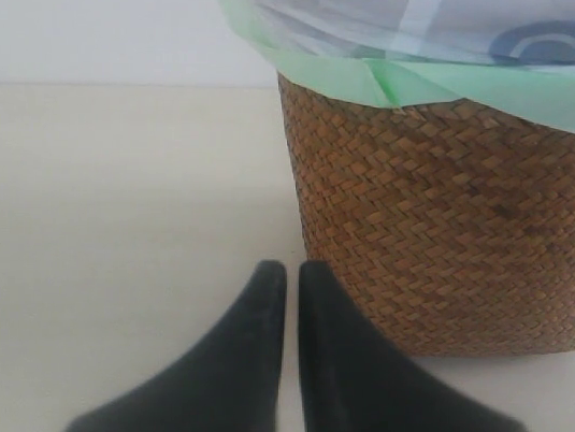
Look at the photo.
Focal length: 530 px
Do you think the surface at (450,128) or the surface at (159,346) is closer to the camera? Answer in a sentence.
Looking at the surface at (450,128) and the surface at (159,346), what sits nearer the lens is the surface at (450,128).
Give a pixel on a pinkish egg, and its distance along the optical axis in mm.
This image doesn't seem to have a pinkish egg in it.
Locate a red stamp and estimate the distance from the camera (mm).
The camera can't see the red stamp from here.
